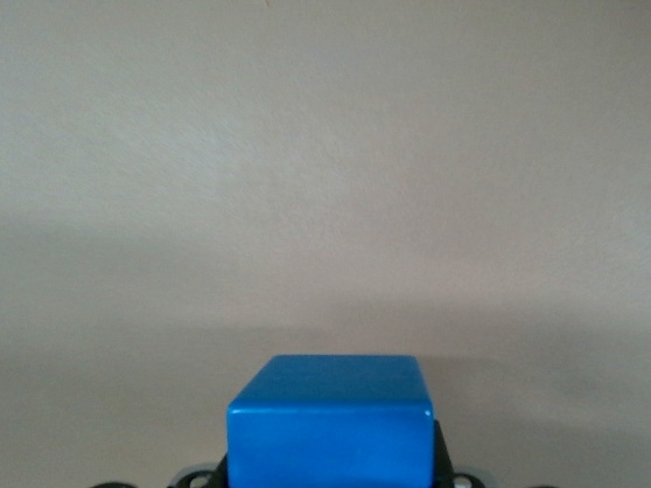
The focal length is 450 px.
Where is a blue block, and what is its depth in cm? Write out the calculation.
Position in the image: (330, 432)
Endpoints: (228, 456), (433, 456)
Apparent span = 433 - 228 = 205 px
True span ≈ 4.9 cm
Distance = focal length * true span / apparent span = 450 * 4.9 / 205 = 10.8 cm
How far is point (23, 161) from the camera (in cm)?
22.6
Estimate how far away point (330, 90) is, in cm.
21.3
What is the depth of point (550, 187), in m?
0.211
